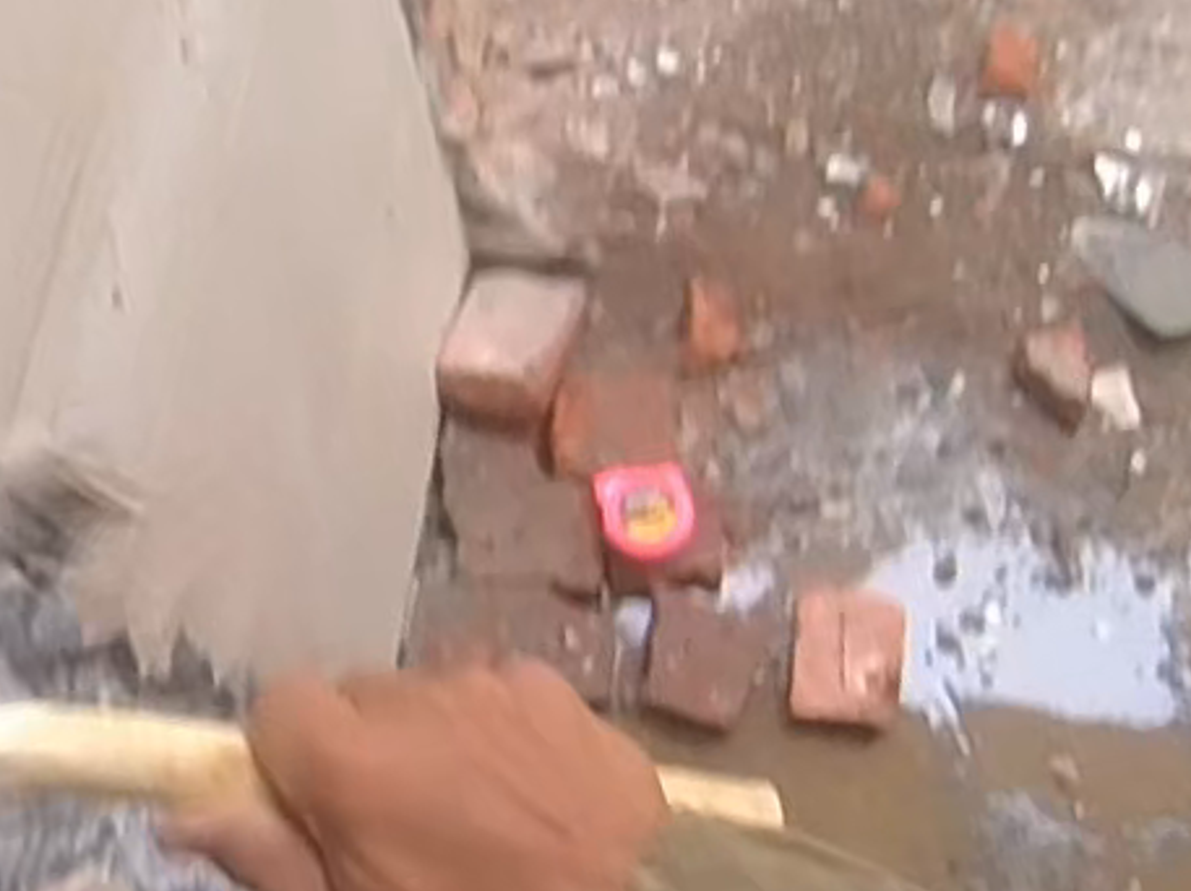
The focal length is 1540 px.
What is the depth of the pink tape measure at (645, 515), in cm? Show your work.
Edge pixels: (651, 463), (651, 570)
Actual size ≈ 10.1 cm
Apparent size = 570 - 463 = 107 px
Distance from the camera = focal length * actual size / apparent size = 1540 * 10.1 / 107 = 145.4 cm
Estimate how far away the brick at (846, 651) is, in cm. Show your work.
Edge pixels: (846, 587), (846, 732)
Actual size ≈ 13.6 cm
Apparent size = 732 - 587 = 145 px
Distance from the camera = focal length * actual size / apparent size = 1540 * 13.6 / 145 = 144.4 cm
